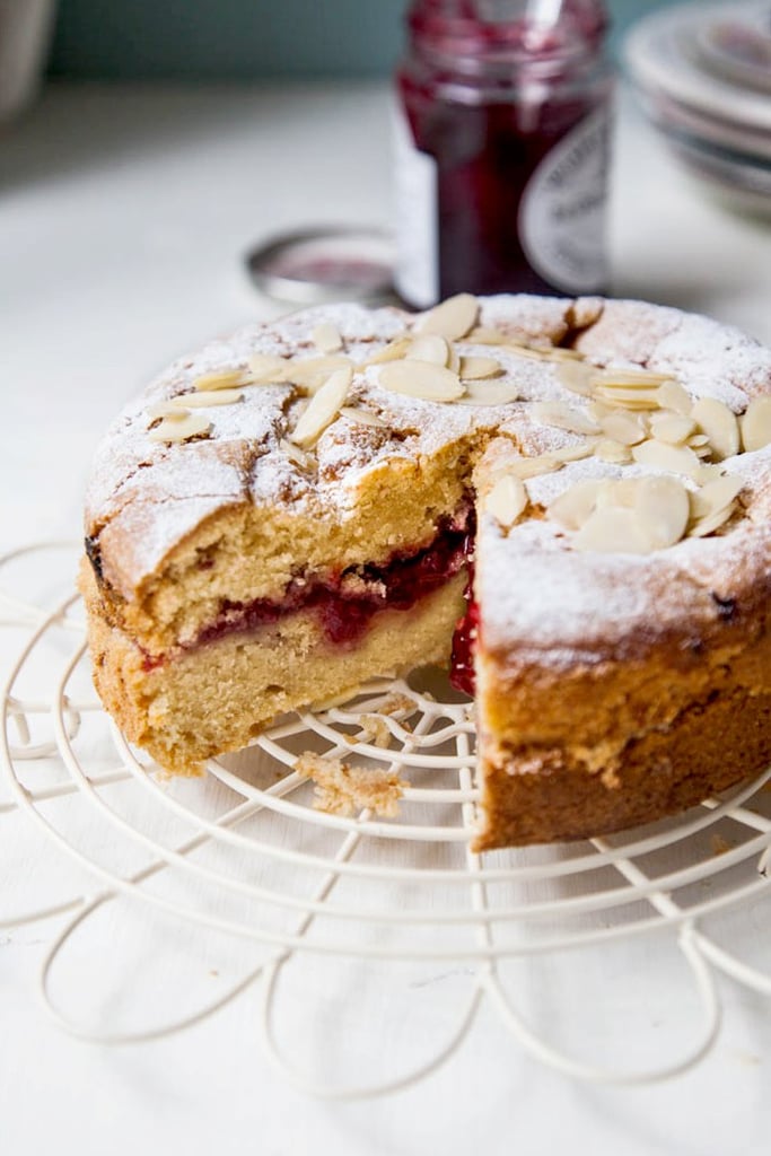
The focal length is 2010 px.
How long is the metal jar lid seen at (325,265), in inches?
I make the metal jar lid seen at (325,265) about 2.5 in.
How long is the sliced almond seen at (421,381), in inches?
I make the sliced almond seen at (421,381) about 1.0 in.
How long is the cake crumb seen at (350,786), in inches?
I make the cake crumb seen at (350,786) about 1.2 in.
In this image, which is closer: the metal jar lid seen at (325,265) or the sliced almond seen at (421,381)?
It looks like the sliced almond is nearer.
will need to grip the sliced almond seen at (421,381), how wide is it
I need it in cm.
I'd say 1.1 cm.
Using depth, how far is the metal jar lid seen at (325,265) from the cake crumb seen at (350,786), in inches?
About 14.8 in.
